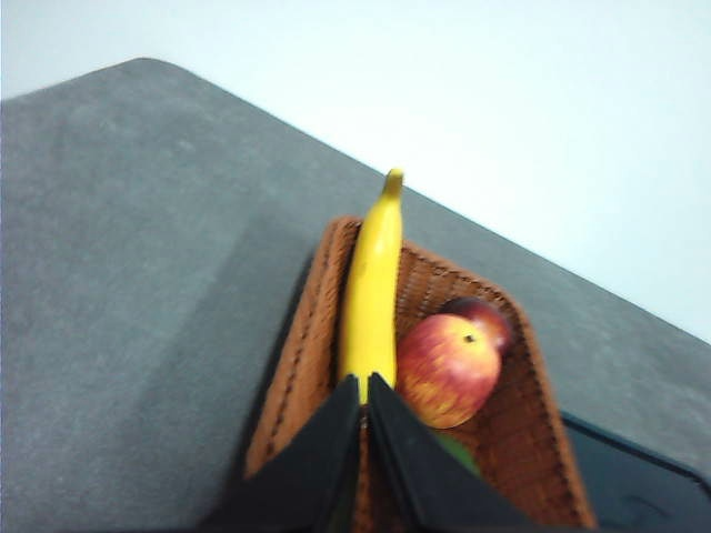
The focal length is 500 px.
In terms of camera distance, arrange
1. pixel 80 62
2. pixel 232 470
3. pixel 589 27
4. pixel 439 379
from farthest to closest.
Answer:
pixel 80 62
pixel 589 27
pixel 439 379
pixel 232 470

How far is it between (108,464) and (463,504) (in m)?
0.224

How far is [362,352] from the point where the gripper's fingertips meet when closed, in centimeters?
19.5

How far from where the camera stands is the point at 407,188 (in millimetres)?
750

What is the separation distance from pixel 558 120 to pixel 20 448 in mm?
685

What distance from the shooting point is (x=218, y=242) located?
0.415m

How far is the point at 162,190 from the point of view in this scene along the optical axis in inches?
17.12

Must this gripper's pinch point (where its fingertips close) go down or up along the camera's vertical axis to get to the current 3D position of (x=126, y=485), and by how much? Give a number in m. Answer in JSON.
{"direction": "down", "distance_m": 0.072}

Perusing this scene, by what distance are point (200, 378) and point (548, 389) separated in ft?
0.790

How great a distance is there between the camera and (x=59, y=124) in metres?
0.435

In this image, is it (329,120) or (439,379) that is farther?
(329,120)

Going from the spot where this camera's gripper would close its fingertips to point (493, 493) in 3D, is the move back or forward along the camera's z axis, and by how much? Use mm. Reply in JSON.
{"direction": "back", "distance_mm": 49}

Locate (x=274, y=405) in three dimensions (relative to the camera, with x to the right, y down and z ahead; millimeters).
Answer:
(-42, 65, 237)

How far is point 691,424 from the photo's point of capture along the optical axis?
0.592 metres

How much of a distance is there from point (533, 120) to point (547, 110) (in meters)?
0.020

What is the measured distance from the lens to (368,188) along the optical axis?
0.673 metres

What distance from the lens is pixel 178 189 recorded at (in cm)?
44.7

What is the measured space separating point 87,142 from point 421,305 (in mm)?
322

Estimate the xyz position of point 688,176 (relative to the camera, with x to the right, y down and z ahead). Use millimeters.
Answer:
(466, -131, 728)

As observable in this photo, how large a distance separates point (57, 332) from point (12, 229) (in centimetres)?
9.0

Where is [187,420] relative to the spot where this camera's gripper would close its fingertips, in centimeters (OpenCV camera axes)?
(-9.7, 5.4, 15.4)

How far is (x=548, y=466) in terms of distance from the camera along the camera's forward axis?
0.316 m

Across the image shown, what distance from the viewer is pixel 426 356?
1.076 ft

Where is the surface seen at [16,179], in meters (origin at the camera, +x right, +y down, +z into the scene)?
(-0.245, -0.062, 0.357)

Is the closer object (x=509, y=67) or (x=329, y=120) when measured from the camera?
(x=509, y=67)

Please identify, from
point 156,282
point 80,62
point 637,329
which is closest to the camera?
point 156,282

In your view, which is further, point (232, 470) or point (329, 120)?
point (329, 120)
